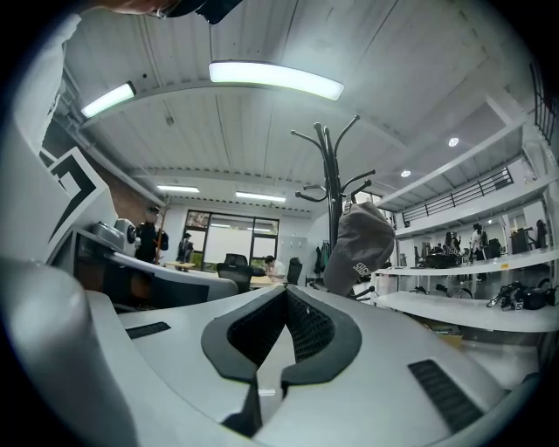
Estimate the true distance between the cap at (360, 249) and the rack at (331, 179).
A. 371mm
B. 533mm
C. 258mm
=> C. 258mm
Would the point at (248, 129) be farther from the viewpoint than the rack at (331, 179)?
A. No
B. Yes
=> B. Yes
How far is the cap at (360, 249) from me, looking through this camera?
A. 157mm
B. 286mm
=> B. 286mm
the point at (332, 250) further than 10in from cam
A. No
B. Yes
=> B. Yes
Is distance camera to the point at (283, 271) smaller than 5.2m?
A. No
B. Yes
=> B. Yes
